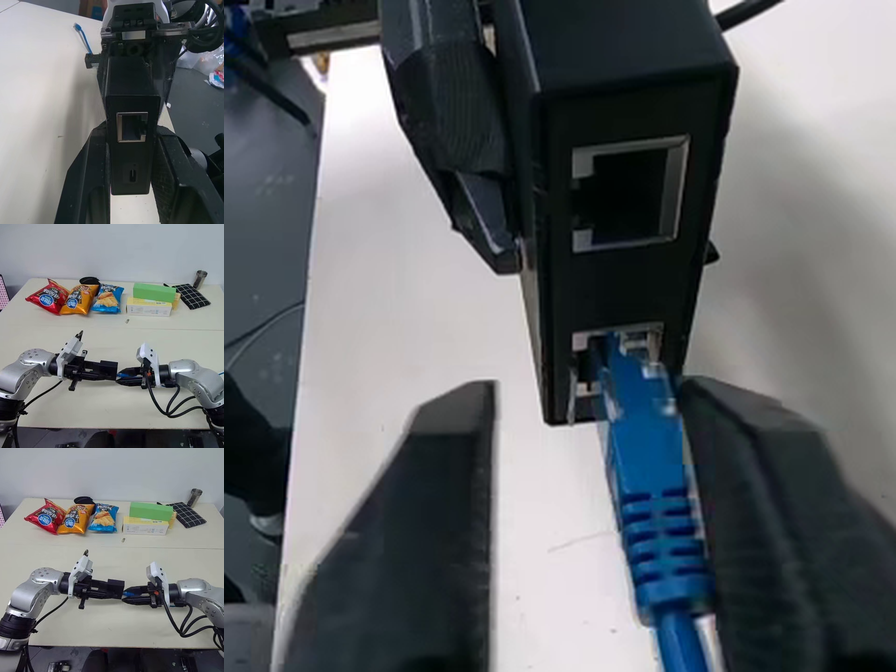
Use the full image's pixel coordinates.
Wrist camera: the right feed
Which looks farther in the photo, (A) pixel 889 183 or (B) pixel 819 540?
(A) pixel 889 183

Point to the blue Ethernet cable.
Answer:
[652,496]

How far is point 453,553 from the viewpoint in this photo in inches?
2.62

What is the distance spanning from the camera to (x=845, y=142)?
0.862 ft

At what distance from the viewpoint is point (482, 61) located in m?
0.107

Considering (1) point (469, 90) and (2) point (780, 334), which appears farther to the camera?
(2) point (780, 334)

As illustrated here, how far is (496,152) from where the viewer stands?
0.352 ft

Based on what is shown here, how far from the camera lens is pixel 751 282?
0.236 meters

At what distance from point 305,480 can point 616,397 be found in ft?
0.638

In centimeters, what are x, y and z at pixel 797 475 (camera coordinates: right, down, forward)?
(2.0, 1.2, 7.2)

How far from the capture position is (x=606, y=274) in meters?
0.101

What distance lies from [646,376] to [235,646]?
1.113ft

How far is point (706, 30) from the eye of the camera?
8.8 centimetres

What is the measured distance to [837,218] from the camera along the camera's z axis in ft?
0.800

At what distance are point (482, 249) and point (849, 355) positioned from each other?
13.2 cm

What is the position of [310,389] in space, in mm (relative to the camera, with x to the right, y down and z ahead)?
(-88, 18, 283)

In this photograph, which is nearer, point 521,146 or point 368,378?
point 521,146
